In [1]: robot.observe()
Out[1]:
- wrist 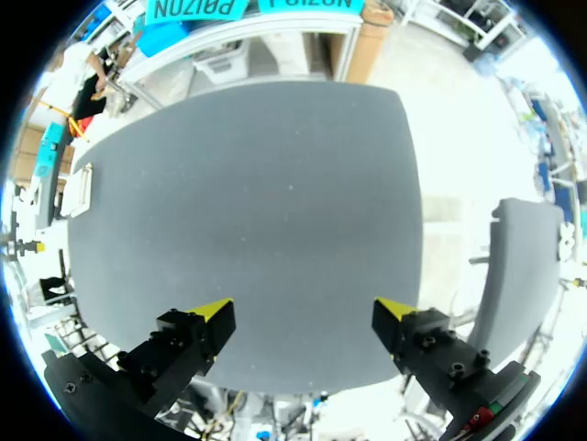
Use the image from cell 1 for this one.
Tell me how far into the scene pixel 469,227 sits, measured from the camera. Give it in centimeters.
110.0
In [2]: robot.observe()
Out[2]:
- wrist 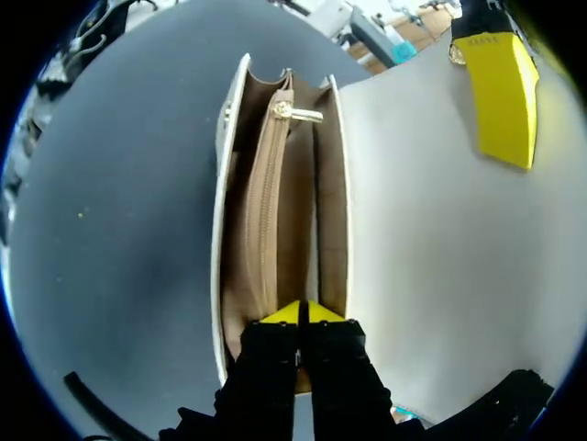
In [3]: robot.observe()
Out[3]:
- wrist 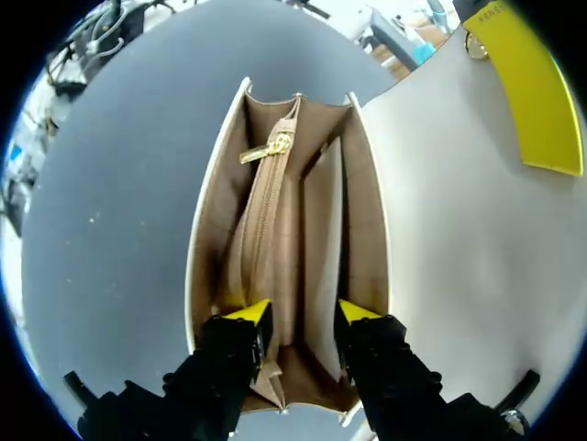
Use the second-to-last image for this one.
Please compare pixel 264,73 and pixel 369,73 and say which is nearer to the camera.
pixel 264,73
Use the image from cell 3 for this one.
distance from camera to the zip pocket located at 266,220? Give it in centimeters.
9.9
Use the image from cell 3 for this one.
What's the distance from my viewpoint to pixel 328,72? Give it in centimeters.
27.1
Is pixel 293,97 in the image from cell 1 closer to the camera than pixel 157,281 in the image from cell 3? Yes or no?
no
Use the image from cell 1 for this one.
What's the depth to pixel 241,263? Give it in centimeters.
32.8
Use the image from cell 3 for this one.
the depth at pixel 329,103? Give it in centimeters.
26.1
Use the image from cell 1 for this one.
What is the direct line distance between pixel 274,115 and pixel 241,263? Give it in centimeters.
28.5
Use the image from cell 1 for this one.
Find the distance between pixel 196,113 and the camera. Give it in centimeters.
32.7
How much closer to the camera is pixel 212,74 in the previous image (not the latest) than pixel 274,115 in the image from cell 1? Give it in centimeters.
15.1
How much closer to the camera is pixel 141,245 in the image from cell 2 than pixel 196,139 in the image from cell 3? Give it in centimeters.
3.1
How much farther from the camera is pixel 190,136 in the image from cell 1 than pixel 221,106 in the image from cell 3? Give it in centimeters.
14.9
